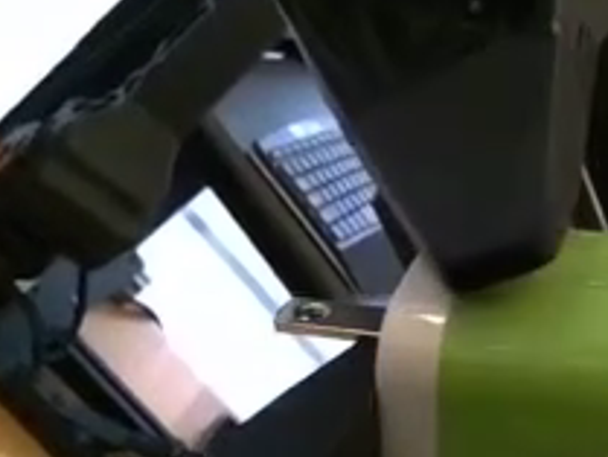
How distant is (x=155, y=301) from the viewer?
0.812 m

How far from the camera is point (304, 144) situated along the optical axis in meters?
0.991

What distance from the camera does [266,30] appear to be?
54.7 cm

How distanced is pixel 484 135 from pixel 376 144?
0.047 feet

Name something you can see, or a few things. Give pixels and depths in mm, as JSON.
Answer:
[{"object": "green block", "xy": [586, 406], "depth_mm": 90}]

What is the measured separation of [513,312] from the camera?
9.6 cm

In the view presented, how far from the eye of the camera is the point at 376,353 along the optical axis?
99 millimetres

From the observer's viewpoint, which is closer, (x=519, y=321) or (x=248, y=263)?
(x=519, y=321)

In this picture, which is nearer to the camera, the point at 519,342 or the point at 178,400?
the point at 519,342

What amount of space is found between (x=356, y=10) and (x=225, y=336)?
0.742m

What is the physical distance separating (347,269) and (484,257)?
0.823 m

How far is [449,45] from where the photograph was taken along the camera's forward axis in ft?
0.413

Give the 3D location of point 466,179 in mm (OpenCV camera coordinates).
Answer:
(18, -5, 102)

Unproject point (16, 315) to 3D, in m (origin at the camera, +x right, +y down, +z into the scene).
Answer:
(-0.176, 0.055, 0.634)

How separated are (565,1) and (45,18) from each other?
253.5 centimetres

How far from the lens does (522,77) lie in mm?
111

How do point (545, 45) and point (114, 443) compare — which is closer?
point (545, 45)

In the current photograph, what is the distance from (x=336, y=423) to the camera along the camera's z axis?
0.275 feet
